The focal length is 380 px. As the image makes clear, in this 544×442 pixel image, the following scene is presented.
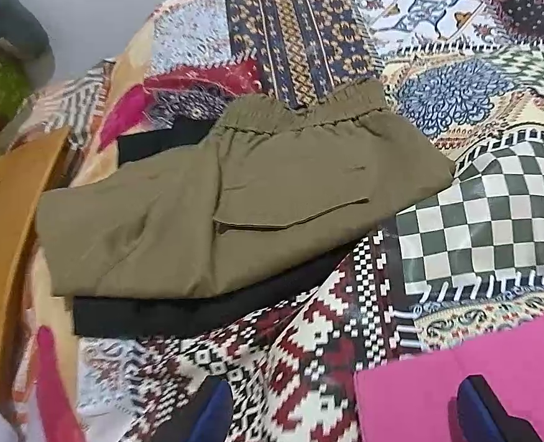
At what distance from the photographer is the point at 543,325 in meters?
0.134

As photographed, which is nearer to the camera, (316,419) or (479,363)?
(479,363)

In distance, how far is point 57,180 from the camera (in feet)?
1.700

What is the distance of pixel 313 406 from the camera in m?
0.166

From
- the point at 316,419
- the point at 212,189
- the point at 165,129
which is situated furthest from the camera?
the point at 165,129

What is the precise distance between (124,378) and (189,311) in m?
0.072

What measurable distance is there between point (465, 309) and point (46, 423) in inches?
12.30

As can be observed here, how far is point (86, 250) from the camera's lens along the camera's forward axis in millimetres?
290

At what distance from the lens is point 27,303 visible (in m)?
0.389

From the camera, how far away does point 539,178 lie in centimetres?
19.7

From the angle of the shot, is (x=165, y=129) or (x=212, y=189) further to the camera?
(x=165, y=129)

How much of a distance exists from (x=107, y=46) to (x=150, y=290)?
4.448 ft

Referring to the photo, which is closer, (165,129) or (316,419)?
(316,419)

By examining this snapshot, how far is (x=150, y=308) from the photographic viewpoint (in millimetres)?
273

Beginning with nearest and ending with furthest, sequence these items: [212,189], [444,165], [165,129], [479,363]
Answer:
[479,363]
[444,165]
[212,189]
[165,129]

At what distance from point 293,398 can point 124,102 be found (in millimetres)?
437

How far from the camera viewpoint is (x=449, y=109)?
300 millimetres

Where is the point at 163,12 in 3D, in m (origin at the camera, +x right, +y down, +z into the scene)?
(-0.193, -0.346, 0.550)

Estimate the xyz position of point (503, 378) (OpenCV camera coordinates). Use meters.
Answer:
(0.090, 0.061, 0.121)

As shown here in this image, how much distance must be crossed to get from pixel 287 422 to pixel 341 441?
1.12 inches

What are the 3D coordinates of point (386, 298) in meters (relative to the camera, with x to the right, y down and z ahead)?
(0.063, 0.042, 0.201)

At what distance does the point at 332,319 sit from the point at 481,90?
0.246 metres

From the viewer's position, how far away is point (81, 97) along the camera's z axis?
2.360ft
